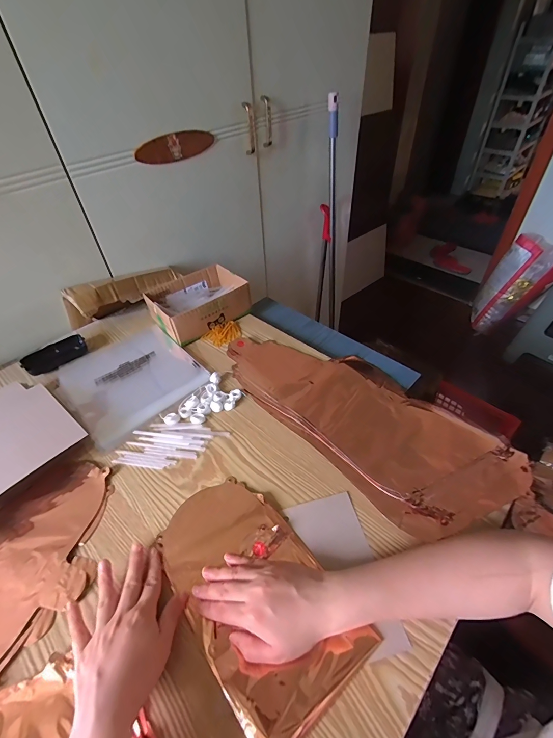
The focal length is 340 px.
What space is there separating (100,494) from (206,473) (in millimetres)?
145

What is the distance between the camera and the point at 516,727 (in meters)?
0.39

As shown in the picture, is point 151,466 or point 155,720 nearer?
point 155,720

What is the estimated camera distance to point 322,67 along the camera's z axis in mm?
938

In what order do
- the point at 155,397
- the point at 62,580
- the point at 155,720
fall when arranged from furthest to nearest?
the point at 155,397, the point at 62,580, the point at 155,720

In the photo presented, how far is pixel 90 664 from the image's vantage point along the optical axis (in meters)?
0.31

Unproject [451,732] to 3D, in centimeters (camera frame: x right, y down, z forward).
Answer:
(19.7, 40.7, 37.8)

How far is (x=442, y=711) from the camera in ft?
1.29

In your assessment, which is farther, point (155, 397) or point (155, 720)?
point (155, 397)

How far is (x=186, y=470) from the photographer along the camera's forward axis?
48.1cm

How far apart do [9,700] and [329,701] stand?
300 millimetres

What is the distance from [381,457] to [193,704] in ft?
1.11

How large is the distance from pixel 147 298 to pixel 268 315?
25.3cm

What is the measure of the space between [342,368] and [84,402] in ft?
1.49

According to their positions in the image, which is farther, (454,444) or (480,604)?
(454,444)

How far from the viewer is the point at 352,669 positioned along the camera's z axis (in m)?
0.32

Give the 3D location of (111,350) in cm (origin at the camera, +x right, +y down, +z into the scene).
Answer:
(-32.5, -3.7, 66.5)

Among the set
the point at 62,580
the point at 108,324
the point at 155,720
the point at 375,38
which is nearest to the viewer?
the point at 155,720

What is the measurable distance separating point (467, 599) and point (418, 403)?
295 millimetres

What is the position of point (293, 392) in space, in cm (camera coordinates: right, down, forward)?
(2.8, 4.0, 57.2)

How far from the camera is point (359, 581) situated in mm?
338

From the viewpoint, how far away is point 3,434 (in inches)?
19.72

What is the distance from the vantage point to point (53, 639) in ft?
1.14
